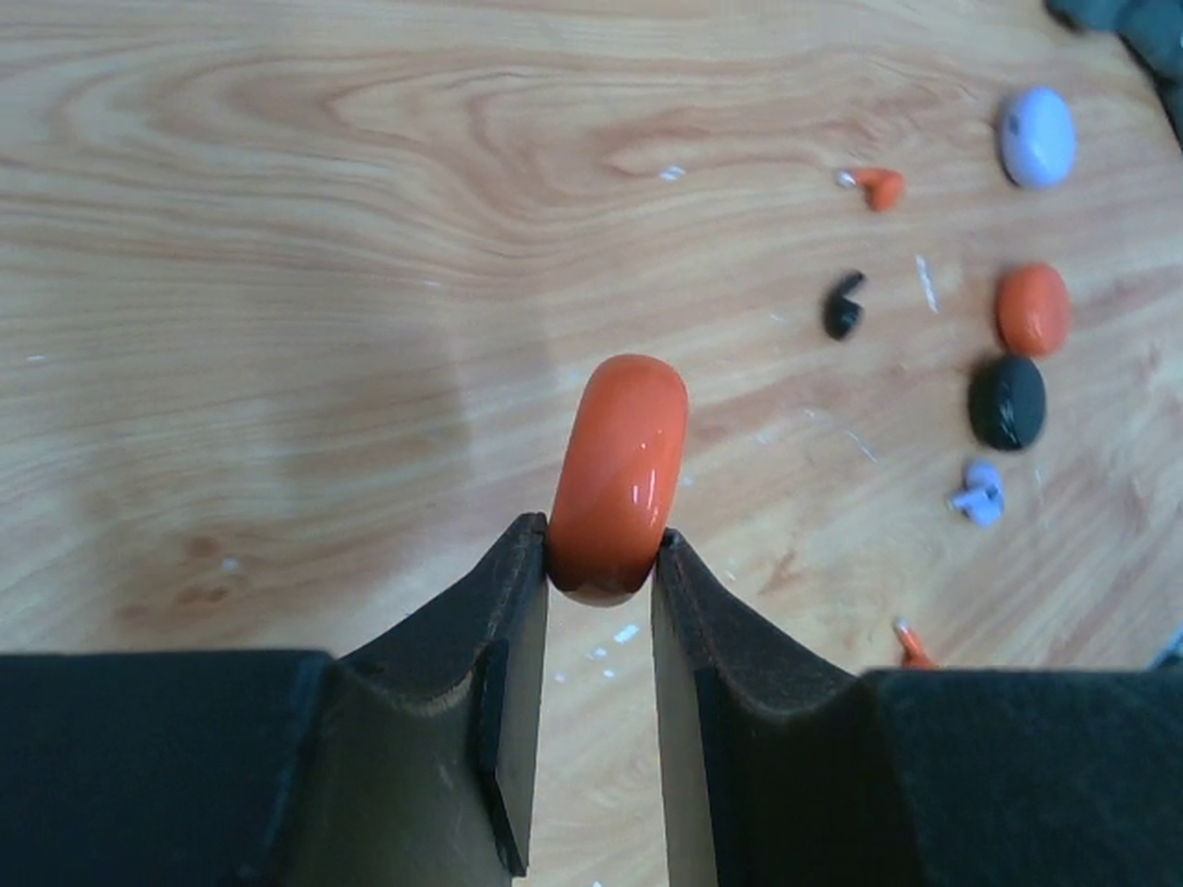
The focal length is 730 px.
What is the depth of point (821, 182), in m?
0.287
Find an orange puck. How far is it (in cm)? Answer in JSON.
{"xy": [1032, 305], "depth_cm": 35.6}
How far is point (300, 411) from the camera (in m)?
0.173
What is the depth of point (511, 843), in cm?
9.4
